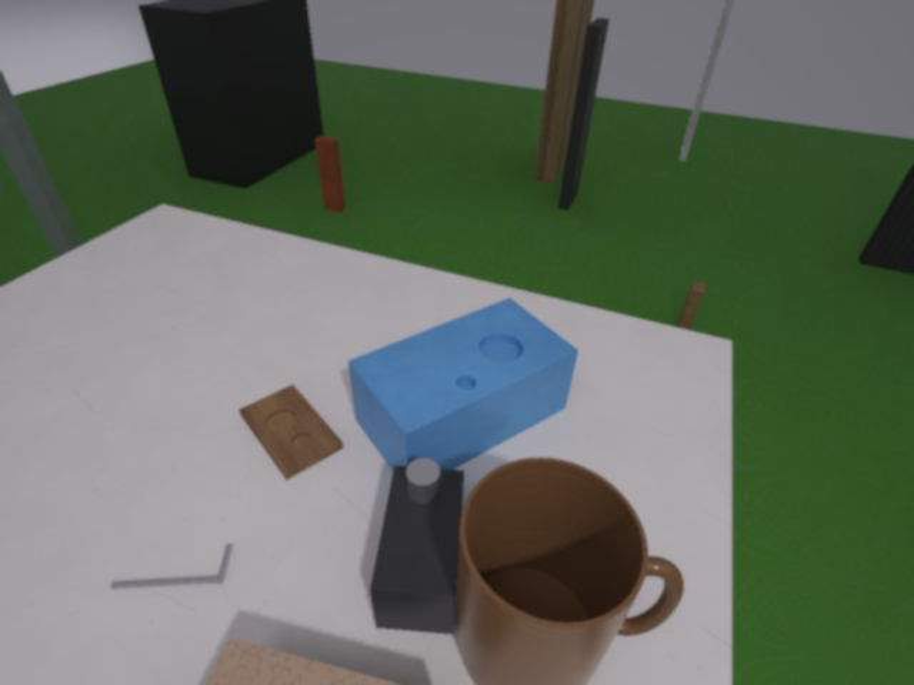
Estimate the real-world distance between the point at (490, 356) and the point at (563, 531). 160mm
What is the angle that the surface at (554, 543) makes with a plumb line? 1 deg
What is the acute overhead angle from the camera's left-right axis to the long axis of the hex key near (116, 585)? 4 deg
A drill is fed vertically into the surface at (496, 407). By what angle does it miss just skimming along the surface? 0 deg
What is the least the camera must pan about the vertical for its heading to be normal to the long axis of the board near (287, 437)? 50 deg
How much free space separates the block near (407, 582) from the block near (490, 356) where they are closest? 12mm
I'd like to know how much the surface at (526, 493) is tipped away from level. 90 deg
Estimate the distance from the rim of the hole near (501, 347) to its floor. 8mm
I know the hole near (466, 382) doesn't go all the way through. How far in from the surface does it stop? 9mm
